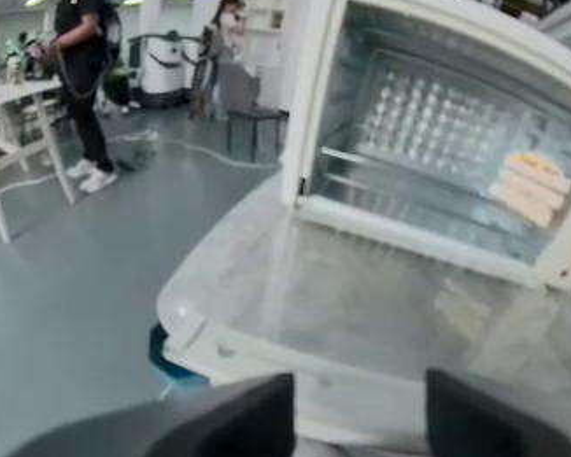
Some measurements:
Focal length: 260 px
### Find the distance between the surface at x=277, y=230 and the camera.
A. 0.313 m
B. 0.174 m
A

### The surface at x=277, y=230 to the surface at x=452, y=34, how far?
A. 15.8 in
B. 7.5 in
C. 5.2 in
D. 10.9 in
D

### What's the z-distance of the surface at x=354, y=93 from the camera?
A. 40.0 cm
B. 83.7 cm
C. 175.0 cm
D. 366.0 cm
A

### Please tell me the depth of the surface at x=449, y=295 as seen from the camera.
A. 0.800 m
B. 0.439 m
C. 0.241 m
C

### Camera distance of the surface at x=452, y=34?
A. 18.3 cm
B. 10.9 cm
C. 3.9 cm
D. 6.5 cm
A

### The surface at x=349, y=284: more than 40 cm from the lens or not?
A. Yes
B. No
B

